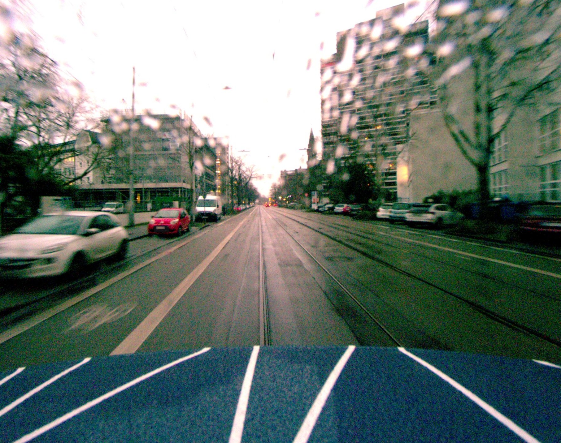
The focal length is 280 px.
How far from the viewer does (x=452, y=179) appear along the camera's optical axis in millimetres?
33187

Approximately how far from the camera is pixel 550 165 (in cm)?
2293

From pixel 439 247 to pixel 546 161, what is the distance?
64.7 feet

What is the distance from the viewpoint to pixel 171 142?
56574 mm

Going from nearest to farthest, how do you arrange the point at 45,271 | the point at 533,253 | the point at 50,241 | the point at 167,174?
the point at 45,271 < the point at 50,241 < the point at 533,253 < the point at 167,174

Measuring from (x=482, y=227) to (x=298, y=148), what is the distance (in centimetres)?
2615

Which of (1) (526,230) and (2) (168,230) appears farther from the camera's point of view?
(2) (168,230)

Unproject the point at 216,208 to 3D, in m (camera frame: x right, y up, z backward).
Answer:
(-6.00, 1.26, -25.28)

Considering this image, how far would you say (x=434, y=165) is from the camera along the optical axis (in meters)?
33.7

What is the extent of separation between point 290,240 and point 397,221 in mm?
10494

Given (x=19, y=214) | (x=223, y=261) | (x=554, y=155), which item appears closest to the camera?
(x=223, y=261)

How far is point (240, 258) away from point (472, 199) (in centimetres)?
2591

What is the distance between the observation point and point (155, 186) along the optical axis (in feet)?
176

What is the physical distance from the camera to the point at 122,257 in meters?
8.12

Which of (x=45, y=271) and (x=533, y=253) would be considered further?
(x=533, y=253)

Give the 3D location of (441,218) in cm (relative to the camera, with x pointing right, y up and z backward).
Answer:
(904, 23, -1690)

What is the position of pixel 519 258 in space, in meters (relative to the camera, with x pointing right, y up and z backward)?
(7.03, -1.08, -9.12)

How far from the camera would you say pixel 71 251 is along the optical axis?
581 cm

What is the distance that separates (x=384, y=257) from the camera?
901 centimetres

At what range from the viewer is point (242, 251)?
9.92m

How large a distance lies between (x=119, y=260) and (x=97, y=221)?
1.46m

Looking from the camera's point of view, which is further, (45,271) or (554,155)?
(554,155)

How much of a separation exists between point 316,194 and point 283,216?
81.6 ft
